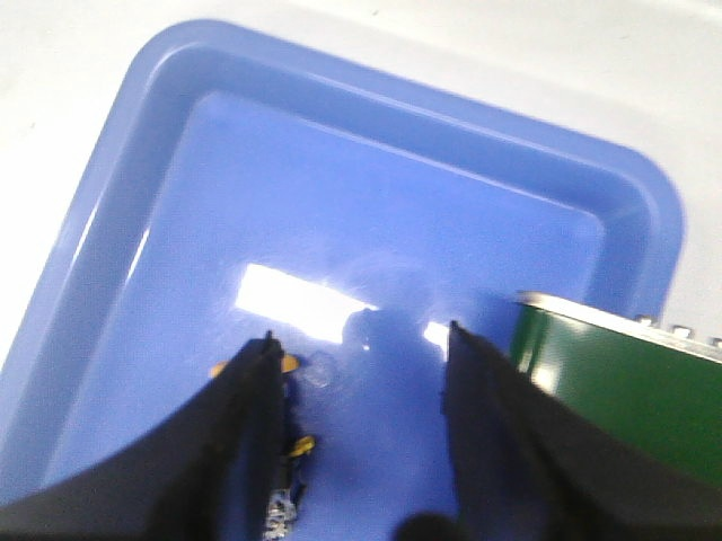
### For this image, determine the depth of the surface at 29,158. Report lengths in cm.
~28.4 centimetres

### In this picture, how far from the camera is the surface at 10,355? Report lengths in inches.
~9.2 inches

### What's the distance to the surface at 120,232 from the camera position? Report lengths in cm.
~26.1 centimetres

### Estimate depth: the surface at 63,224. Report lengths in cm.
~24.3 centimetres

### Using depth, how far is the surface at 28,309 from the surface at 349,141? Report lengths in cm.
~16.1 centimetres

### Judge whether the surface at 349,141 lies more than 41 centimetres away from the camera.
no

